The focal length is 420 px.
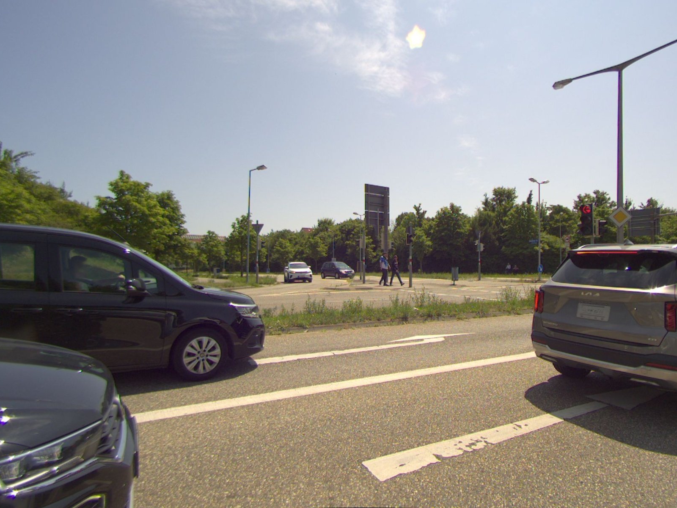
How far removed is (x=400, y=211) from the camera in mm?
79140

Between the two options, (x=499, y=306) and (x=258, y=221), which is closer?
(x=499, y=306)

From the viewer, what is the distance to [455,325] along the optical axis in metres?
9.09

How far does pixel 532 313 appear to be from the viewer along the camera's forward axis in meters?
4.78

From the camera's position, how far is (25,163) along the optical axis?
3387cm

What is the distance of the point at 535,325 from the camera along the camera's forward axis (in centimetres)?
473

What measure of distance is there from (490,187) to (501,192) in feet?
6.93

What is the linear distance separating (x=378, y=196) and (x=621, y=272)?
1039 inches

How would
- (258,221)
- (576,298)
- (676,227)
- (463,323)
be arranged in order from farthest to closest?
(676,227) > (258,221) > (463,323) > (576,298)

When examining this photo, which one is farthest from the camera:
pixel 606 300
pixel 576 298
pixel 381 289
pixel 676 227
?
pixel 676 227

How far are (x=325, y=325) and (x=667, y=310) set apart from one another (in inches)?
242

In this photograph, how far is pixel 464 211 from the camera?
216ft

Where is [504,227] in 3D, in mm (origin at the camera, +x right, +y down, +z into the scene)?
(24283, -3732, 59124)

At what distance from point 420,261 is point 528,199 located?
19.7 meters

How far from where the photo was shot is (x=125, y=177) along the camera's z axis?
29.4 meters

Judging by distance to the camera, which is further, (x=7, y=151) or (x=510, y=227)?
(x=510, y=227)

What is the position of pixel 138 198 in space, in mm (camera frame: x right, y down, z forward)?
(-13360, -3564, 28945)

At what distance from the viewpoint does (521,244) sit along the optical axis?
182 feet

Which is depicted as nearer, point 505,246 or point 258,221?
point 258,221

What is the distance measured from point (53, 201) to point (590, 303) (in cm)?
3791

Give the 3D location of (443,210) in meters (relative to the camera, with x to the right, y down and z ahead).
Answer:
(15.69, -6.30, 61.38)

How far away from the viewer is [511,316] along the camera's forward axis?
1044 centimetres

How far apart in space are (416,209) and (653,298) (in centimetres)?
6898
